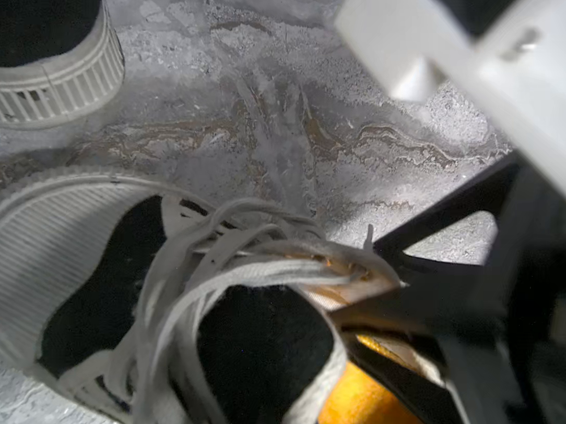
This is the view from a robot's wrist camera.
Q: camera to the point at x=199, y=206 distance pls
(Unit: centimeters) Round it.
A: 19
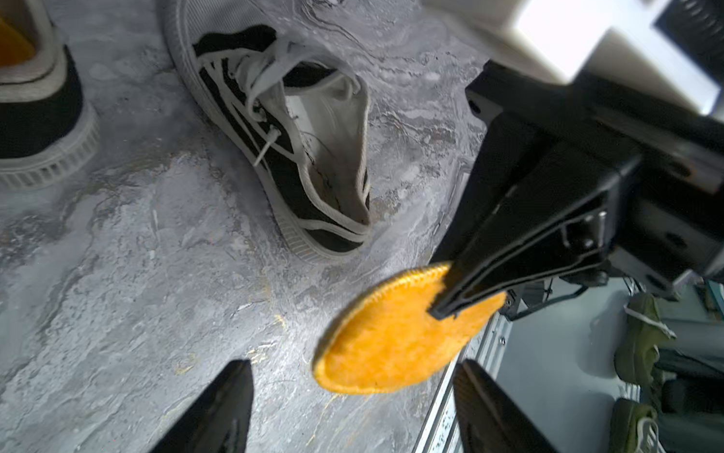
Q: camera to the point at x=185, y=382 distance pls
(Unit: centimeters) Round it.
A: 24
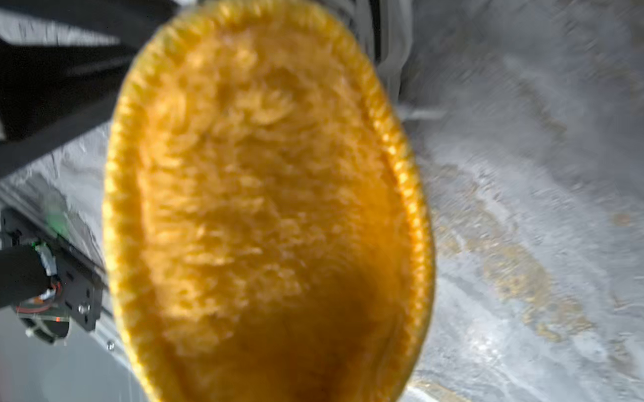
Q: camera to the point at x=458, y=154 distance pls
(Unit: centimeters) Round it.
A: 19
